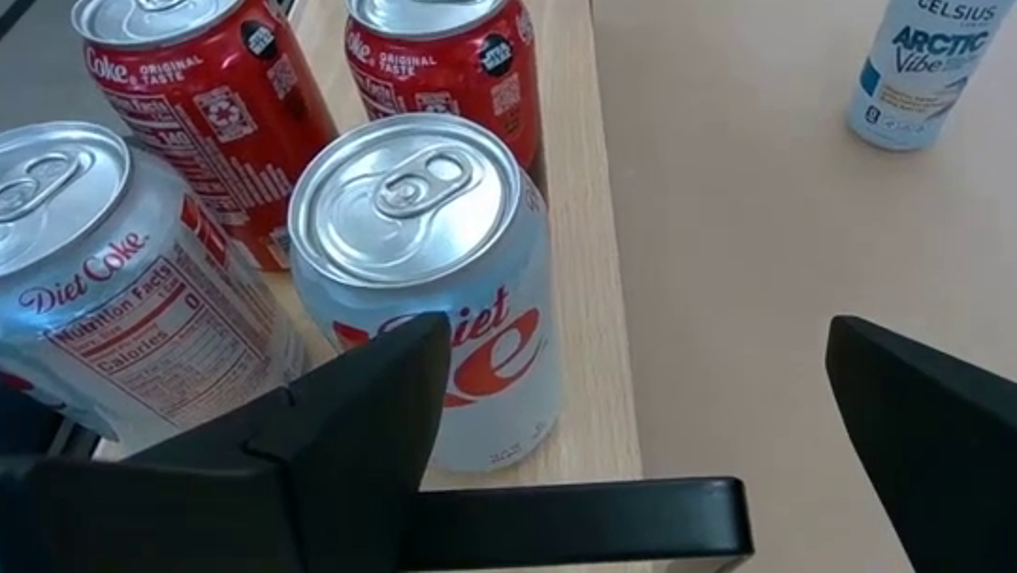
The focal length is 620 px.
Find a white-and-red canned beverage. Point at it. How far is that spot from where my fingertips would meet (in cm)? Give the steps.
Where the fingertips would meet: pixel (643, 341), depth ≈ 10.9 cm
White-and-red canned beverage: pixel (417, 208), depth ≈ 14.2 cm
Ahead = object depth − fingertip depth = 14.2 − 10.9 = 3.3 cm
Right of the fingertips ≈ -4.9 cm
Down from the fingertips ≈ -2.5 cm
Straight-line distance = √(ahead² + right² + down²) = √(3.3² + (-4.9)² + (-2.5)²) = 6.4 cm
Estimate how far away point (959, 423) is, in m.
0.075
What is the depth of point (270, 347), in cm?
21.1
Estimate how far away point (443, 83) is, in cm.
19.9
